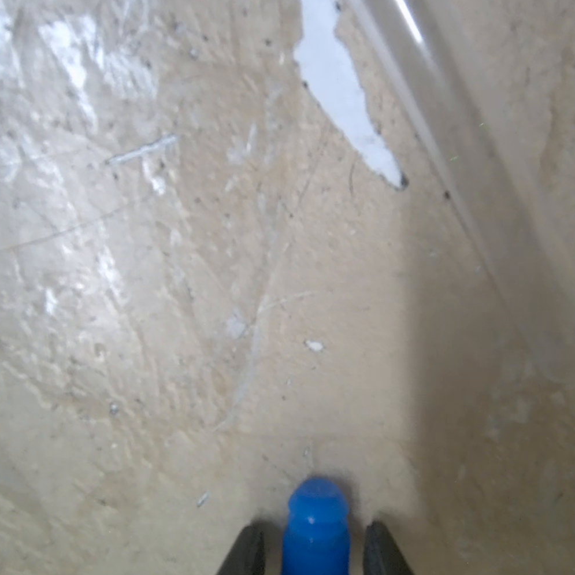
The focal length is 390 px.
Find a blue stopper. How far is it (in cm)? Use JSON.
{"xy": [317, 534], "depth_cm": 8.6}
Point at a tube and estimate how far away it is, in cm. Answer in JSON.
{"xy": [448, 96], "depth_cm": 8.1}
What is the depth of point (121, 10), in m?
0.072
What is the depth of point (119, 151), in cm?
7.7
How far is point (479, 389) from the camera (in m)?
0.095
